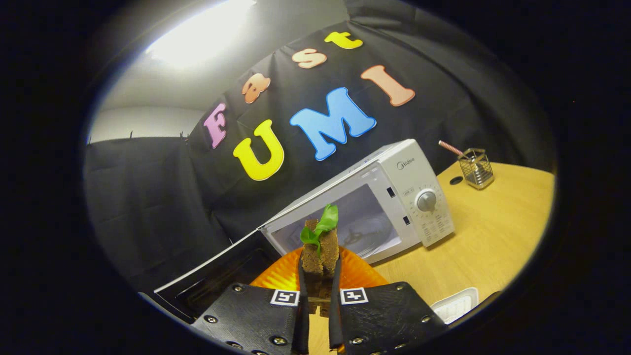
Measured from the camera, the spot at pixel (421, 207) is 10.0 inches away.
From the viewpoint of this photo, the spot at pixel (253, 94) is 31.0 inches away.
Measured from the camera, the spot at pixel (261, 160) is 32.3 inches away.
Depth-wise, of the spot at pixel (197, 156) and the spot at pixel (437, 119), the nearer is the spot at pixel (437, 119).
